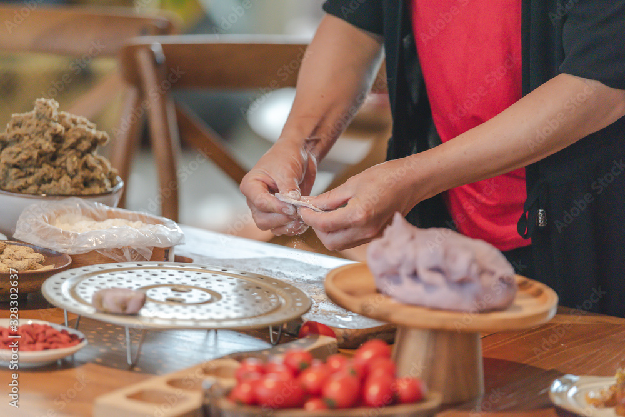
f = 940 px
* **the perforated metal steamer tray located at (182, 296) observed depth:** 41.5 in.
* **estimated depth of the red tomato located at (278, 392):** 31.0 in.
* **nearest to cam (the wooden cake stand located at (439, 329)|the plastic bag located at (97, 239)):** The wooden cake stand.
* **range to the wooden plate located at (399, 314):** 34.4 in.
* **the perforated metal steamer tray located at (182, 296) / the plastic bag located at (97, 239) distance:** 10.2 in.
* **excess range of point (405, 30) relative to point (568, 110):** 12.7 in.
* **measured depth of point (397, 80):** 60.3 in.
